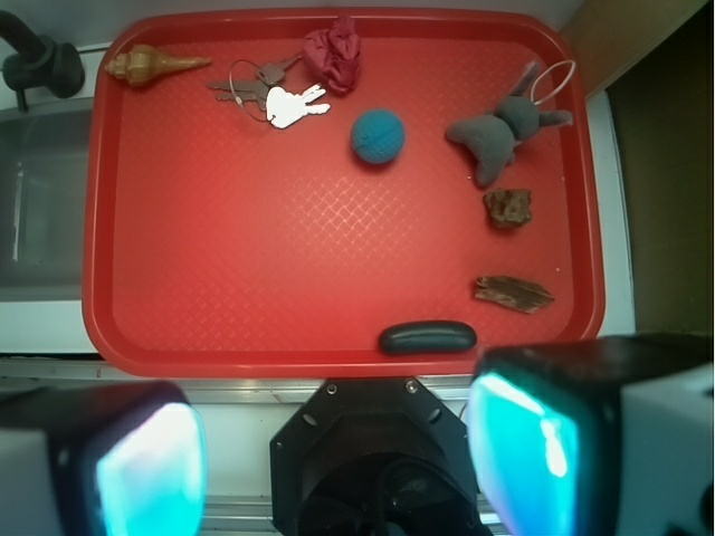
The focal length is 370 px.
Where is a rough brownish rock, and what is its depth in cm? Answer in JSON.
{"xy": [509, 207], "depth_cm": 26.8}
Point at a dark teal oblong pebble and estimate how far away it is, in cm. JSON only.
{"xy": [426, 336], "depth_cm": 27.0}
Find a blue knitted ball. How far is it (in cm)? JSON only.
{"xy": [378, 135], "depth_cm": 26.3}
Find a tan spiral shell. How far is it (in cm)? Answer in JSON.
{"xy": [152, 67], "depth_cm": 29.2}
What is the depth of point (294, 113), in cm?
30.0
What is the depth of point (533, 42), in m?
0.30
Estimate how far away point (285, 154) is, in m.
0.30
